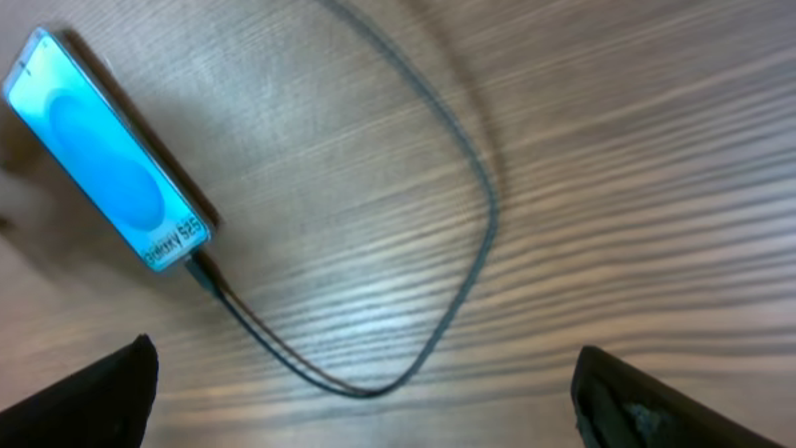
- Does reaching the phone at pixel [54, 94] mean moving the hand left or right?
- left
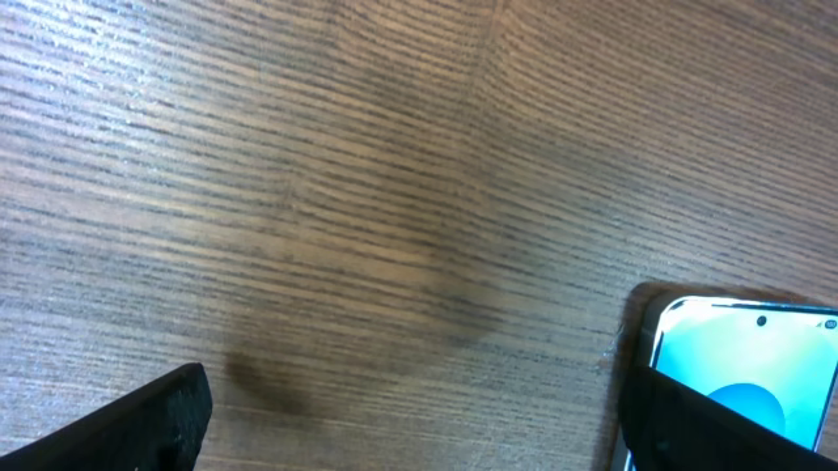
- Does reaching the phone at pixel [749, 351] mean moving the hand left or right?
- right
